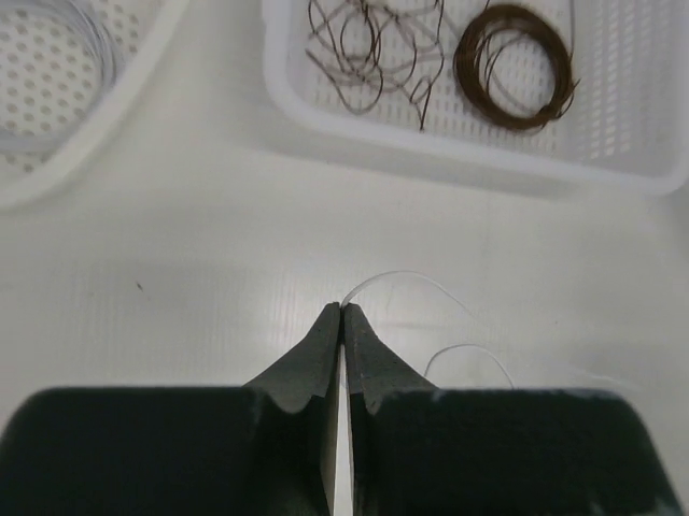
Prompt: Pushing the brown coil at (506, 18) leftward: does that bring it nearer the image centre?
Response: yes

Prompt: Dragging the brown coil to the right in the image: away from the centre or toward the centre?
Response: away from the centre

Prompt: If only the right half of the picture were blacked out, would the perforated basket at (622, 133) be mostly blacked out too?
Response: yes

